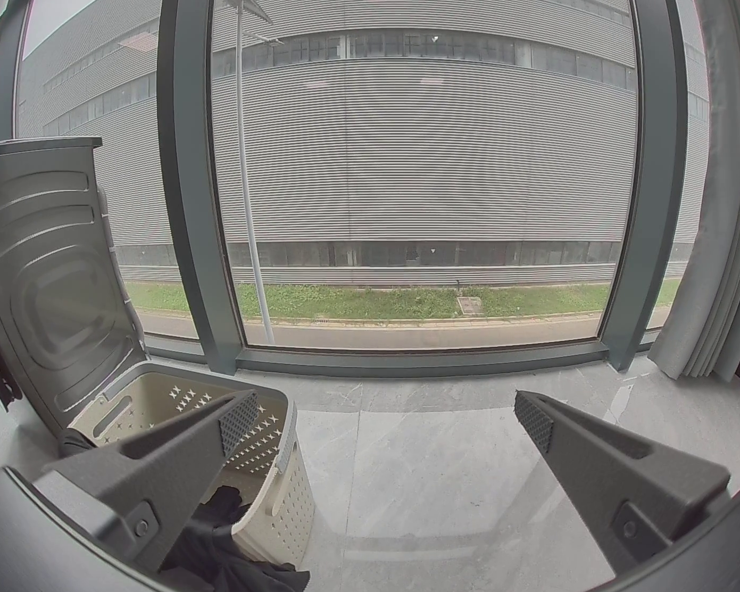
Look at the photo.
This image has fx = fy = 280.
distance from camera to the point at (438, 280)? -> Measured from the camera, the point at (438, 280) is 86.9 cm away.
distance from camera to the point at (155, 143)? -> Measured from the camera, the point at (155, 143) is 68.4 cm away.
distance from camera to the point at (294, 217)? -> Measured from the camera, the point at (294, 217) is 79.9 cm away.
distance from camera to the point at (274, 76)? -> Measured from the camera, the point at (274, 76) is 60.6 cm away.
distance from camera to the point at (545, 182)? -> Measured from the camera, the point at (545, 182) is 70.5 cm away.
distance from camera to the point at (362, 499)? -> Measured from the camera, the point at (362, 499) is 58.3 cm away.
